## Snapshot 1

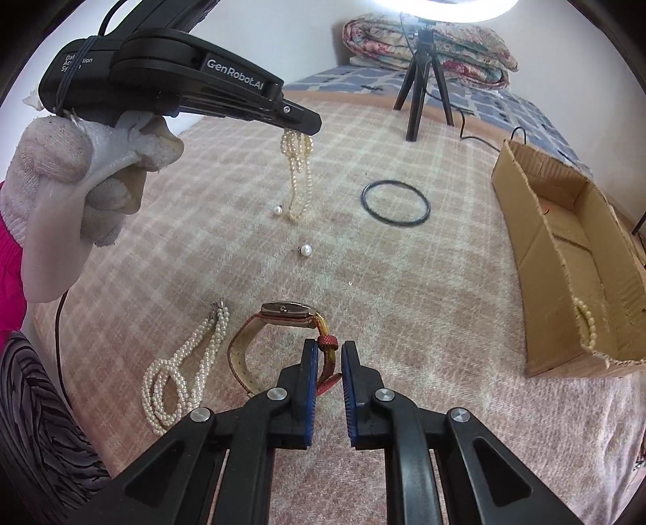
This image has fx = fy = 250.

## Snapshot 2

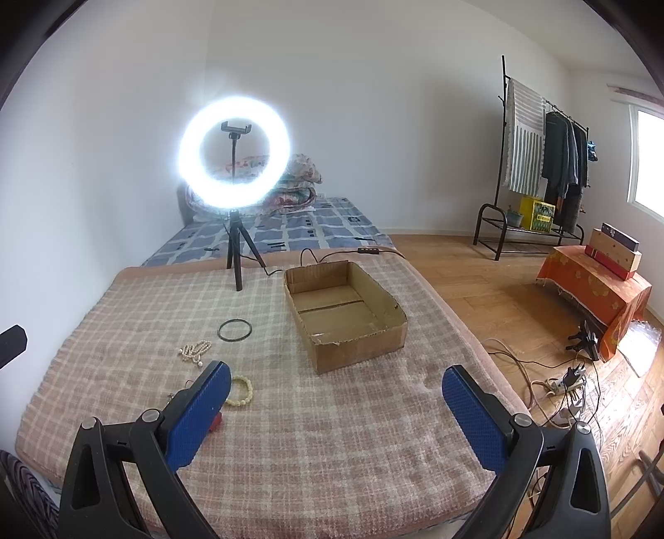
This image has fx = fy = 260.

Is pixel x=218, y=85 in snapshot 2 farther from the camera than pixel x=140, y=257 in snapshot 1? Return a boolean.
True
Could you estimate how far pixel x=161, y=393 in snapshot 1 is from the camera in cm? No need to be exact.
15
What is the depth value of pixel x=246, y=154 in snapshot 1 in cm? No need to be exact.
31
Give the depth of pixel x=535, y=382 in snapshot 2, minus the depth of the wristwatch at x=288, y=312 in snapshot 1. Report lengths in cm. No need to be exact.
55
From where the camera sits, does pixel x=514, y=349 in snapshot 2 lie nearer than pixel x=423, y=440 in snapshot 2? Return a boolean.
False
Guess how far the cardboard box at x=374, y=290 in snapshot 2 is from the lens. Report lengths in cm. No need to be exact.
52
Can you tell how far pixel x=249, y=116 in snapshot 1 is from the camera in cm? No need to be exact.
11
